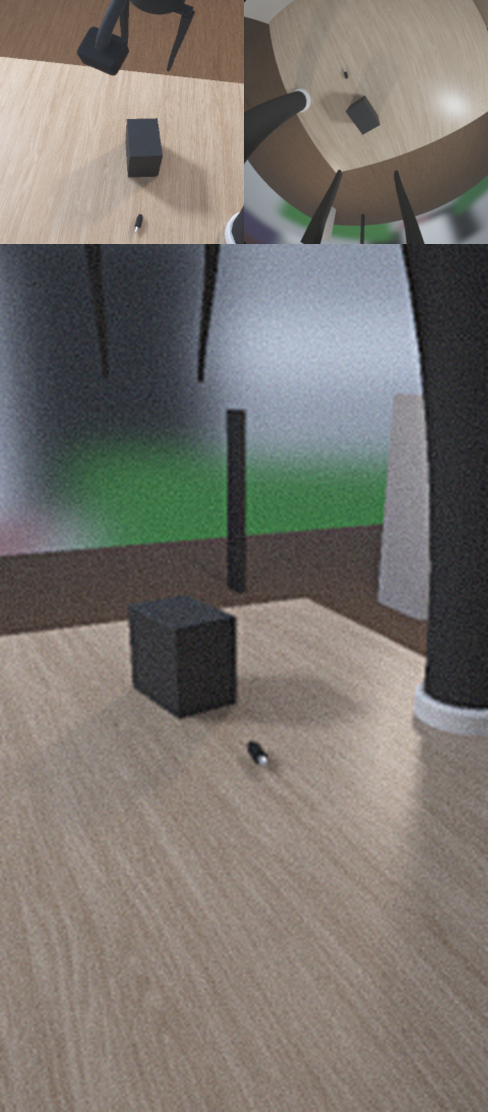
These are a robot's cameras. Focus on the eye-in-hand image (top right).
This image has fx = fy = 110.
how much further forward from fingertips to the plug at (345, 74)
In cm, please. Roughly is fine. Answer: 25 centimeters.
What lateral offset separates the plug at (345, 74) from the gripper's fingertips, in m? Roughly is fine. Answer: Left by 0.08 meters.
